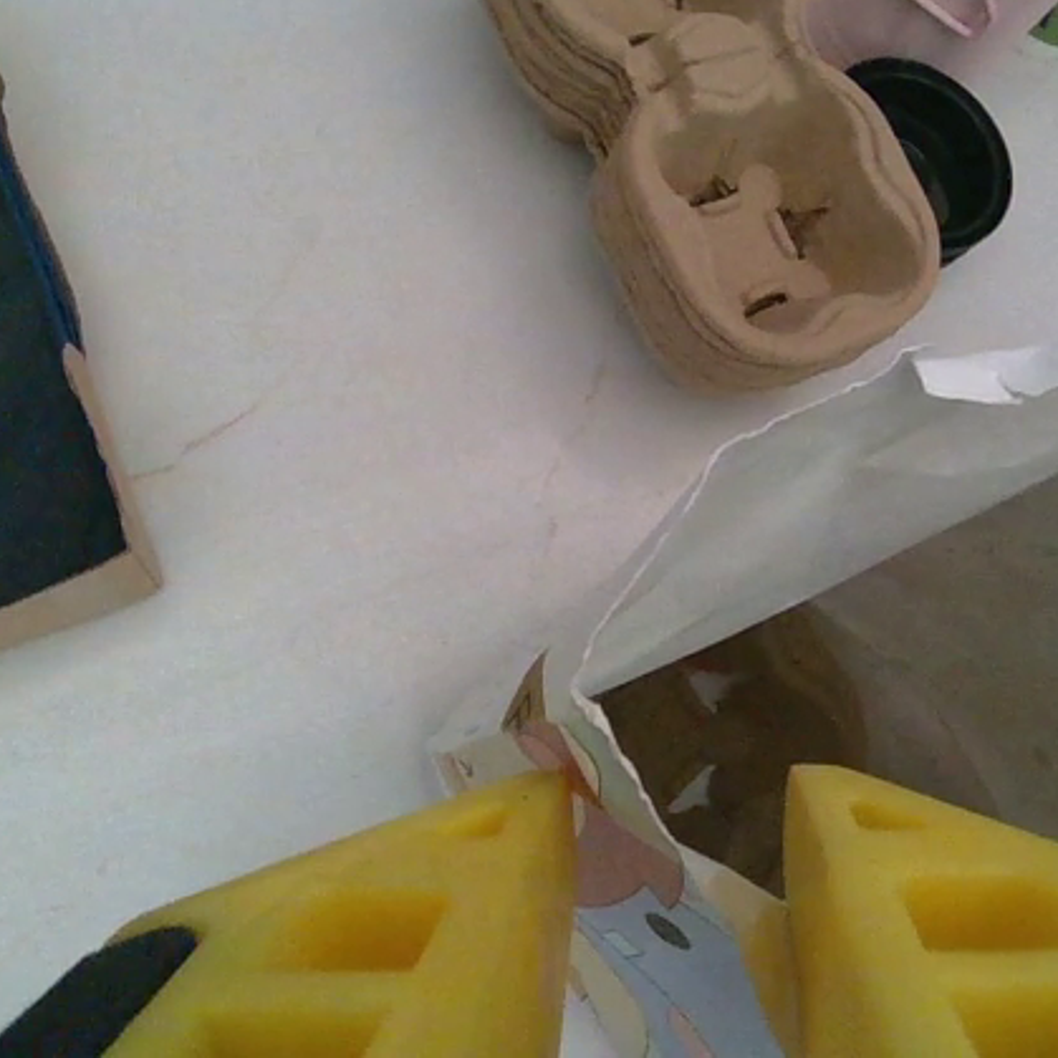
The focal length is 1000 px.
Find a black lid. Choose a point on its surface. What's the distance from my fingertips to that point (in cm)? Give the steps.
Where the fingertips would meet: pixel (677, 820), depth ≈ 9.4 cm
Black lid: pixel (948, 135), depth ≈ 43.1 cm
Forward = object depth - fingertip depth = 43.1 - 9.4 = 33.7 cm
Right of the fingertips ≈ 12.4 cm
Down from the fingertips ≈ -17.2 cm
Distance = sqrt(forward^2 + right^2 + down^2) = sqrt(33.7^2 + 12.4^2 + (-17.2)^2) = 39.8 cm
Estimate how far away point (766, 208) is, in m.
0.38
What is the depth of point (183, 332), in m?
0.33
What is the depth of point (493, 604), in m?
0.34
